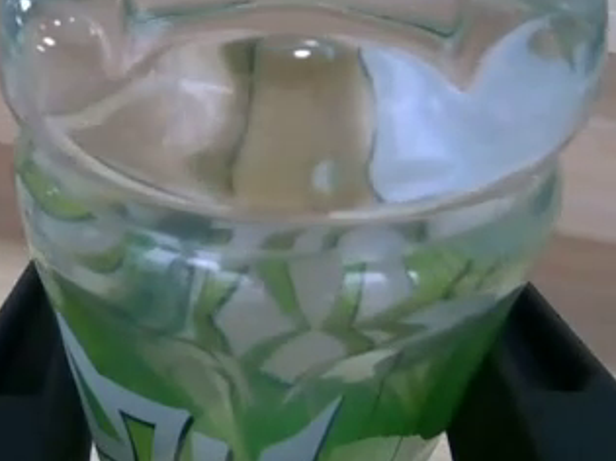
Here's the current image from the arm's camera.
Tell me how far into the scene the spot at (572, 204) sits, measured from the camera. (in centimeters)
46.1 cm
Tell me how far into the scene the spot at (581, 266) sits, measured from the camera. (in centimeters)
45.1 cm
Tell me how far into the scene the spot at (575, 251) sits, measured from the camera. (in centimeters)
46.5 cm
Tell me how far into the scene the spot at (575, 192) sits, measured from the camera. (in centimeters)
45.6 cm
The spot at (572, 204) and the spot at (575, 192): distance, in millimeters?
10 mm
